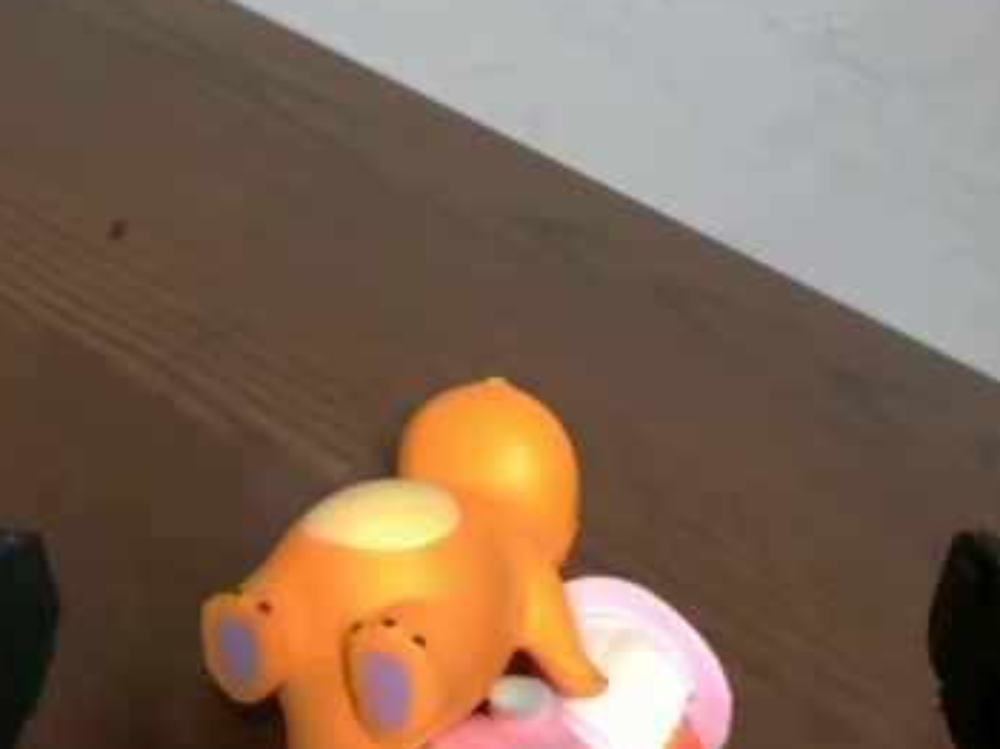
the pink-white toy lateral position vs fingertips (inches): 1.8 to the right
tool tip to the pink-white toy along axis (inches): 3.5
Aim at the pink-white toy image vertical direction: down
